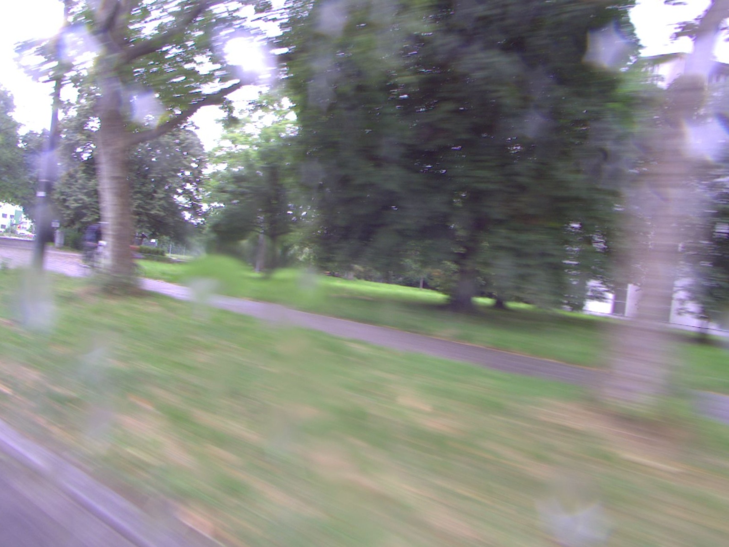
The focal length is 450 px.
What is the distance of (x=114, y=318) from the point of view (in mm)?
7576

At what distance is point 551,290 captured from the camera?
11.7 m

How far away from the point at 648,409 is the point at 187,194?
38.8 metres

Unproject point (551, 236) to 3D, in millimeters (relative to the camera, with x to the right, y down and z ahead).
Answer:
(4846, -910, 11733)

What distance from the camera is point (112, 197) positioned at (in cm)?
933

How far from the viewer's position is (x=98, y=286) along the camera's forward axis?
9136 mm

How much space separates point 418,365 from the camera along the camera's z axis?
606 centimetres

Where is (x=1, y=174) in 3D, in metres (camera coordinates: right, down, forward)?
(-26.99, -7.05, 33.36)

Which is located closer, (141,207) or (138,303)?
(138,303)

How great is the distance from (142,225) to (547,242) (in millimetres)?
30619

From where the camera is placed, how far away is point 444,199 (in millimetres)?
12203

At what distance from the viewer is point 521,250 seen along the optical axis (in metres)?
11.8

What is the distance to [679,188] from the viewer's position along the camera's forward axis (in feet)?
13.0

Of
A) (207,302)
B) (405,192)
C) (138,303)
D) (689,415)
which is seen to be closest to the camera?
(689,415)

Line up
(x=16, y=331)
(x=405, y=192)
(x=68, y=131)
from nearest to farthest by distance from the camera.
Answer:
(x=16, y=331) < (x=405, y=192) < (x=68, y=131)

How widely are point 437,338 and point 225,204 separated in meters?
13.7

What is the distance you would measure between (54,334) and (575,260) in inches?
483

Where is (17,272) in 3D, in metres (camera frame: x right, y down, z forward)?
(-10.12, -0.01, 13.03)

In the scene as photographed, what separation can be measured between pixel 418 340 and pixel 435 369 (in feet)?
9.81

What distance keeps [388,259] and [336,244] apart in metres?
4.19

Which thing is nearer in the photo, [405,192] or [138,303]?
[138,303]

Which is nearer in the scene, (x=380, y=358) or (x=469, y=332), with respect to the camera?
(x=380, y=358)

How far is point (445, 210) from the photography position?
12.0 metres
